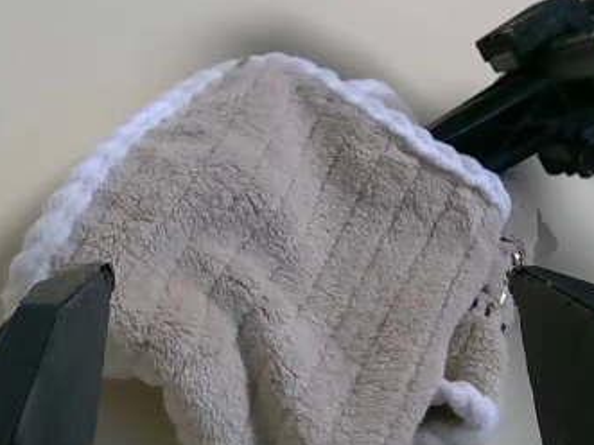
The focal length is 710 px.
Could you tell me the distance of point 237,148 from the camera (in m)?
0.211

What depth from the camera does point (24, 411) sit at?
0.257ft

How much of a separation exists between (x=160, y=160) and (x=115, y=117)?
6.6 centimetres

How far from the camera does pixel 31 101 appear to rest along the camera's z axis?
0.823 ft

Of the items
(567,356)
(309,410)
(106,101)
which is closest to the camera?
(567,356)

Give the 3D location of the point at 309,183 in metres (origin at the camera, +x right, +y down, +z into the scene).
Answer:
(0.004, -0.011, 0.217)

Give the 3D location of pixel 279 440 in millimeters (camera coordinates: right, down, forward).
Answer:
(-5, 58, 186)

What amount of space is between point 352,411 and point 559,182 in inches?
7.46

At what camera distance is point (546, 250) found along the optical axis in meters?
0.304

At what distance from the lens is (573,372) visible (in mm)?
104

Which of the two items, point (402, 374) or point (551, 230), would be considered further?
point (551, 230)

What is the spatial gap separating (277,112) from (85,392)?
0.446ft

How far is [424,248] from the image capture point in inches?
8.55

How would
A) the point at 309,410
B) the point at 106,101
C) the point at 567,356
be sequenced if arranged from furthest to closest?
the point at 106,101 > the point at 309,410 > the point at 567,356

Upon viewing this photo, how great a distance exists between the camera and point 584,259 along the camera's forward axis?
12.19 inches

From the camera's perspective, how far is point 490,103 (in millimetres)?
282

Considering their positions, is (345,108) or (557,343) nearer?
(557,343)

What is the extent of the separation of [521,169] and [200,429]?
209 mm

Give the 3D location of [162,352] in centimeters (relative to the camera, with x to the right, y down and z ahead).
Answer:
(-3.5, 3.4, 18.1)

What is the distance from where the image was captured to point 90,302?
0.352 ft

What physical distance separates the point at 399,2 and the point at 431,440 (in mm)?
237
